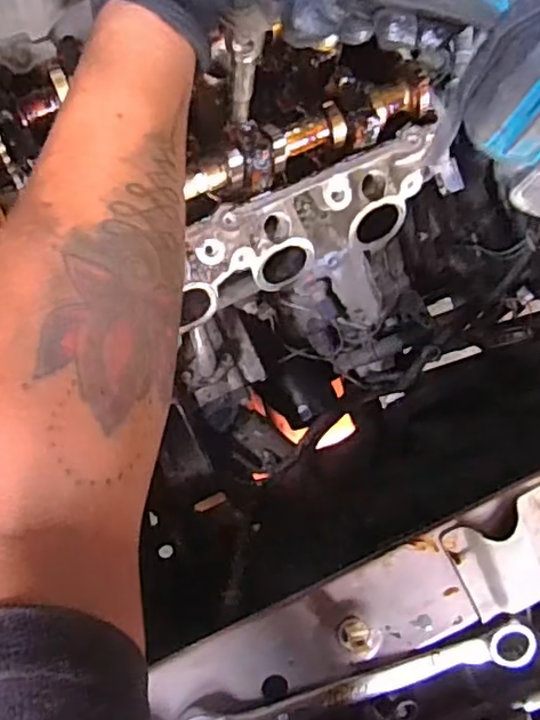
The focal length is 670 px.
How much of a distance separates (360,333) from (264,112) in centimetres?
26.6

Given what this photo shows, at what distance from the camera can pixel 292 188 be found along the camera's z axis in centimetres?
50.2

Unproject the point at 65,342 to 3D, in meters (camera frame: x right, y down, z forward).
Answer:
(-0.070, -0.006, 0.226)

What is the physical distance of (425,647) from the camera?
0.40 meters

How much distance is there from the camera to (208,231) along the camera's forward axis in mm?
484

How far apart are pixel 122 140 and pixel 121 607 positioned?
0.17 metres

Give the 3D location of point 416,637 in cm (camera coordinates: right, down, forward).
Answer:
(9.0, 17.0, 39.7)

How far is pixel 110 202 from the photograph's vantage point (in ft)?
0.81

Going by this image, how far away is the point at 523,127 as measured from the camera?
0.33 meters

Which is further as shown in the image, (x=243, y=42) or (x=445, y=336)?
(x=445, y=336)

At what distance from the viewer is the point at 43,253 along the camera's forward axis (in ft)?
0.77

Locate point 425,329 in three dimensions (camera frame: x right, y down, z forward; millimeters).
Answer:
(168, -31, 736)

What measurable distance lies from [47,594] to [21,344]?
0.271 feet

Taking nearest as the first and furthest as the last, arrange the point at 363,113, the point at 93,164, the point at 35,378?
the point at 35,378
the point at 93,164
the point at 363,113

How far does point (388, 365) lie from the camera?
74.3cm

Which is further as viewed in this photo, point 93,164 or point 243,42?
point 243,42

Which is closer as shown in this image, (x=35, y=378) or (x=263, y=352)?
(x=35, y=378)

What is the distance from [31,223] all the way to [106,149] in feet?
0.13

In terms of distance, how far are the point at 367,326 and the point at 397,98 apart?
27.0 centimetres

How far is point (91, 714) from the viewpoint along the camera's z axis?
0.18 metres

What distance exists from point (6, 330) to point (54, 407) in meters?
0.03

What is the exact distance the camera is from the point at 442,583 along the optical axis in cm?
40.2

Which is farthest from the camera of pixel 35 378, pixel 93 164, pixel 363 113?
pixel 363 113
